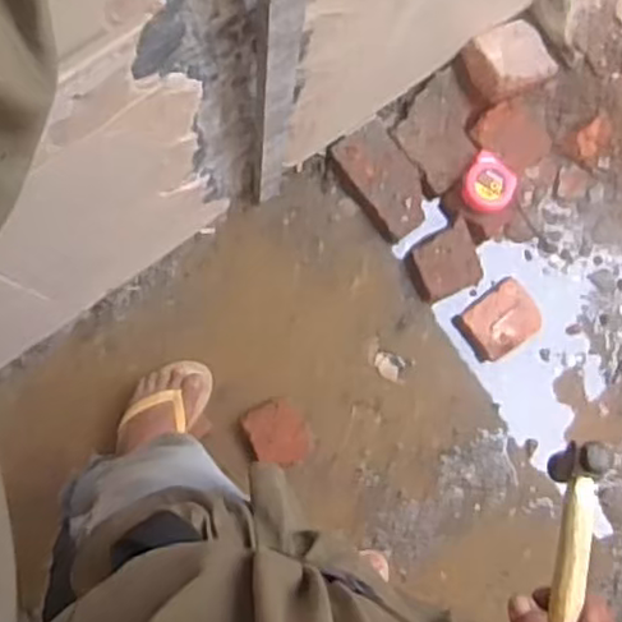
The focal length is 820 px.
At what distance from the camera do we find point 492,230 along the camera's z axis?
1415mm

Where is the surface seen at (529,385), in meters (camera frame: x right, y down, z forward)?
(0.371, 0.126, 1.386)

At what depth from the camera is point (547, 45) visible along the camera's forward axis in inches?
54.73

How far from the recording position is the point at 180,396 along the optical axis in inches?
50.55

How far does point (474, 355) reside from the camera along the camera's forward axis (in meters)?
1.382

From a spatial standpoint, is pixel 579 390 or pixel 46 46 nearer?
pixel 46 46

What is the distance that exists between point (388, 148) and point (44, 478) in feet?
2.577

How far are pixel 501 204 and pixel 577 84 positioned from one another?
262 millimetres

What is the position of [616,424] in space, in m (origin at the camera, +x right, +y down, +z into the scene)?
(0.526, 0.196, 1.404)

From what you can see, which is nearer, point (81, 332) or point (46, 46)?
point (46, 46)

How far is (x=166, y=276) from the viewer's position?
136.9 cm

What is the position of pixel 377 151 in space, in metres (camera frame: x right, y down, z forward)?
(0.110, -0.263, 1.369)

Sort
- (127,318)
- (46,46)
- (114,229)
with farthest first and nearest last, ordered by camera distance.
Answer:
(127,318), (114,229), (46,46)

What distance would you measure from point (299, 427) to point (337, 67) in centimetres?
60.1

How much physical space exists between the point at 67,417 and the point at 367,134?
679 mm

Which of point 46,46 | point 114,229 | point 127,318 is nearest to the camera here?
point 46,46

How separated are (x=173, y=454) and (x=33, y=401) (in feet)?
2.175

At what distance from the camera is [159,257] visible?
53.28 inches

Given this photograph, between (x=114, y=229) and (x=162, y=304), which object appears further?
(x=162, y=304)

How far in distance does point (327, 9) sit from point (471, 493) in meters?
0.870

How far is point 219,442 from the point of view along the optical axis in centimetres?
138.9

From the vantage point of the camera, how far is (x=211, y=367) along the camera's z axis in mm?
1384

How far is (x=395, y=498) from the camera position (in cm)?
136.7
